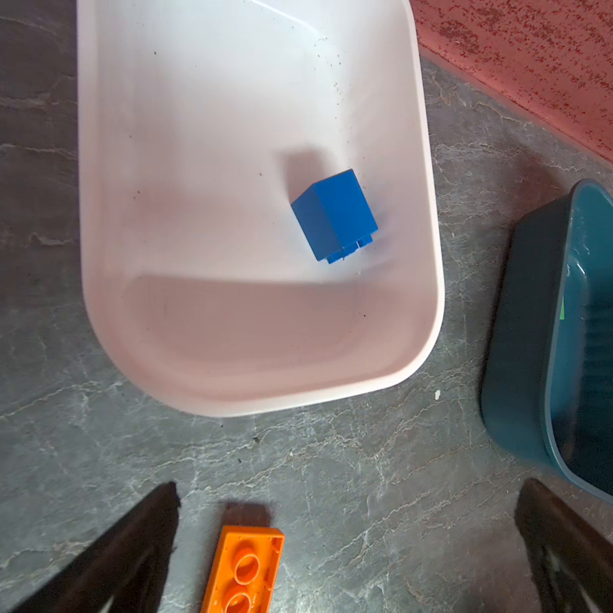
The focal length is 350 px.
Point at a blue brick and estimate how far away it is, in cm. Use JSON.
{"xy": [332, 211], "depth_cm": 20.0}
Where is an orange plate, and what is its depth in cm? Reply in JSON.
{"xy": [251, 547], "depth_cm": 17.9}
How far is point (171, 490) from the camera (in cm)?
9.2
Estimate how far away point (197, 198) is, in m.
0.192
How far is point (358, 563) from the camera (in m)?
0.220
